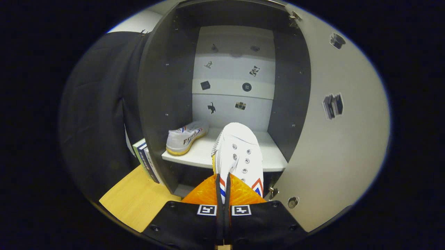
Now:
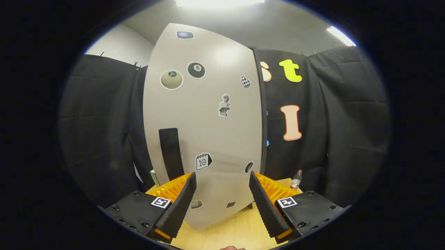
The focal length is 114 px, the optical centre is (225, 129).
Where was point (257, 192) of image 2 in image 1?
on the gripper
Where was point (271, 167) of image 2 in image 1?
hidden
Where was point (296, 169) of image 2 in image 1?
hidden
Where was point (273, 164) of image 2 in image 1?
hidden
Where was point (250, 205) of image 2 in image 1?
hidden
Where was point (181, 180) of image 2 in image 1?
moved
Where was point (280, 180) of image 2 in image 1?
hidden
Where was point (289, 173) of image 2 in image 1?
hidden
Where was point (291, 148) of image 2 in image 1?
hidden
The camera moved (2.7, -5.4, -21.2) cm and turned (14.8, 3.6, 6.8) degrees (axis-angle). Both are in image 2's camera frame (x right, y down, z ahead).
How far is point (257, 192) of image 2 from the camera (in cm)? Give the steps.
Match in image 1: it moves with the camera, so can't triangulate
Depth by eye ≈ 10.3 cm
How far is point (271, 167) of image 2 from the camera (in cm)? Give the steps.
Match in image 1: hidden, so can't triangulate
Depth by eye ≈ 83.8 cm
